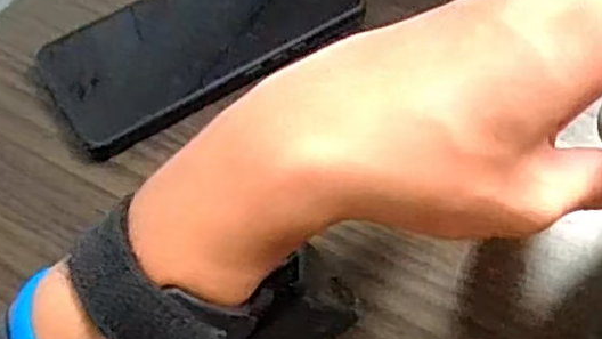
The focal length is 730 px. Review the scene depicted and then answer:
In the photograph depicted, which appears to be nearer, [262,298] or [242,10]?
[262,298]

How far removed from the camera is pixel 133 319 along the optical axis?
206 millimetres

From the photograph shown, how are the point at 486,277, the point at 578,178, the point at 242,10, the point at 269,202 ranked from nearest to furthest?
the point at 269,202
the point at 578,178
the point at 486,277
the point at 242,10

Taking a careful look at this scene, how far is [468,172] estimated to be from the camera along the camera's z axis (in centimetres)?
20.9

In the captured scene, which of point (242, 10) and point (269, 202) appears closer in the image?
point (269, 202)

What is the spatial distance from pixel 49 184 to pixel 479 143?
222mm

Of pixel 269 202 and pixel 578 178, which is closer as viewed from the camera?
pixel 269 202

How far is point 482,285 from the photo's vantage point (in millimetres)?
317

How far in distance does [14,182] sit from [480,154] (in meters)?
0.236

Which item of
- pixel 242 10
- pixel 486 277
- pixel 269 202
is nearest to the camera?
pixel 269 202

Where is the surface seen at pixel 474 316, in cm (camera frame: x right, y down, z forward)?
(7.5, 6.3, 31.0)

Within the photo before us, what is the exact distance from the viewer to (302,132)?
0.667 feet

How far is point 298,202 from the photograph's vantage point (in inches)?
8.03

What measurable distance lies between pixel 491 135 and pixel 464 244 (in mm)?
133

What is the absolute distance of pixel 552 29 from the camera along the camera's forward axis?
0.205 meters

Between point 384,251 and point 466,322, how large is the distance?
0.047 m

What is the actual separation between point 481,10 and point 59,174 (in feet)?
0.732

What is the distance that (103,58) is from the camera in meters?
0.386

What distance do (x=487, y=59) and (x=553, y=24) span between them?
0.067 ft

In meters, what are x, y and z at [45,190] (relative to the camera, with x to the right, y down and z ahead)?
(-0.122, 0.010, 0.347)

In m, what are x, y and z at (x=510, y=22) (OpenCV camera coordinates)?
(0.059, -0.041, 0.208)

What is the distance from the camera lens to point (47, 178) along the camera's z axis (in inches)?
13.78

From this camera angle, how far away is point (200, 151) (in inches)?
8.48
